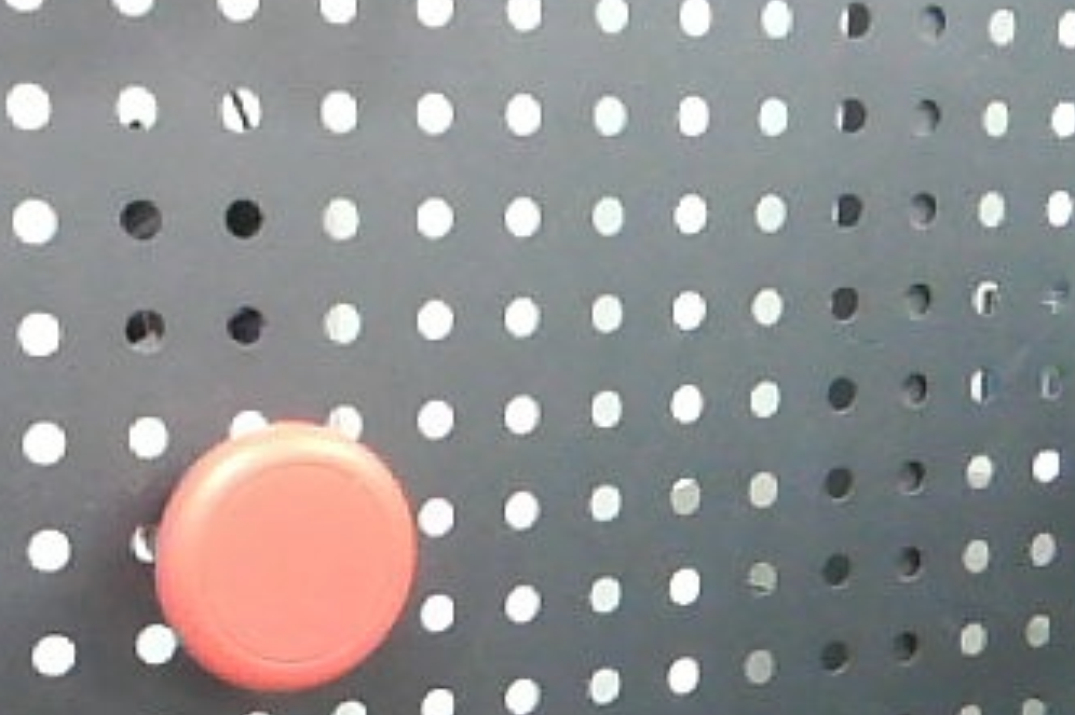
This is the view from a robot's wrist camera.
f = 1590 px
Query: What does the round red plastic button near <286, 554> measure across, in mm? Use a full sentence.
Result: The round red plastic button near <286, 554> is roughly 38 millimeters across.
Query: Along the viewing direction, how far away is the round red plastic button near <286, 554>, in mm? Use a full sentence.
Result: From the lens, the round red plastic button near <286, 554> is about 228 millimeters away.
